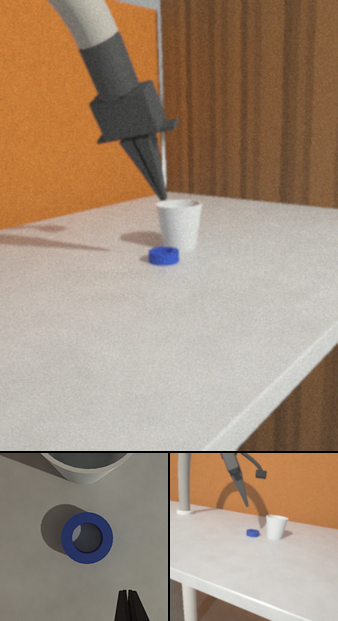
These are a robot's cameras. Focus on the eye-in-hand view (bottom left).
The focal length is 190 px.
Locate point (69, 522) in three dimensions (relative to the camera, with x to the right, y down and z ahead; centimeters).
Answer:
(-1.4, -1.4, 19.9)

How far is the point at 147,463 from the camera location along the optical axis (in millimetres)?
219

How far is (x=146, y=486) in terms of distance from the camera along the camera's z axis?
0.721 ft

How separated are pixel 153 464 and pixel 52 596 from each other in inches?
7.45

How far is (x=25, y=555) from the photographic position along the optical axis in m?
0.217

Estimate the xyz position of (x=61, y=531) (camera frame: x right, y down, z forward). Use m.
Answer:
(-0.025, -0.006, 0.218)

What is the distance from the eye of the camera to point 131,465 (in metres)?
0.219

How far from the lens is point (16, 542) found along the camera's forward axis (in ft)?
0.711

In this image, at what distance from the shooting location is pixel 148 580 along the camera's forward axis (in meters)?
0.223

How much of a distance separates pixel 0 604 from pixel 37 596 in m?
0.039

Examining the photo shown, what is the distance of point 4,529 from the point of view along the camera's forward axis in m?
0.216

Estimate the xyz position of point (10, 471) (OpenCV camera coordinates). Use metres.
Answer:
(-0.078, -0.069, 0.215)

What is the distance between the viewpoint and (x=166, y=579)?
0.733 ft

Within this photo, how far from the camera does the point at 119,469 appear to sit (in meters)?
0.218
